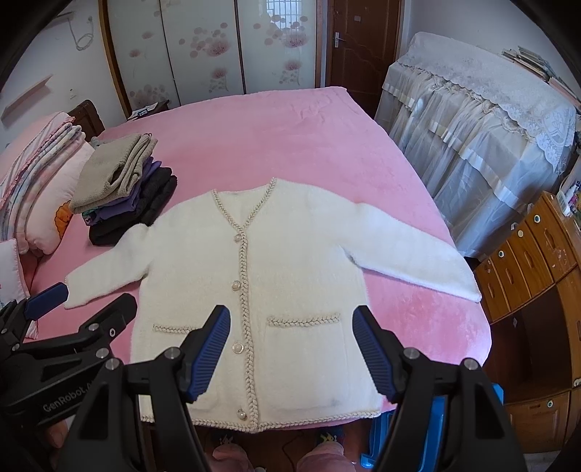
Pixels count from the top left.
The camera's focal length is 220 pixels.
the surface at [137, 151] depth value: 0.520 m
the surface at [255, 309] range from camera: 0.435 m
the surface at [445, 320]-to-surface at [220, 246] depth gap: 0.129 m
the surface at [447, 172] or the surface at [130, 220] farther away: the surface at [447, 172]
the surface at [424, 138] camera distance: 1.087 m
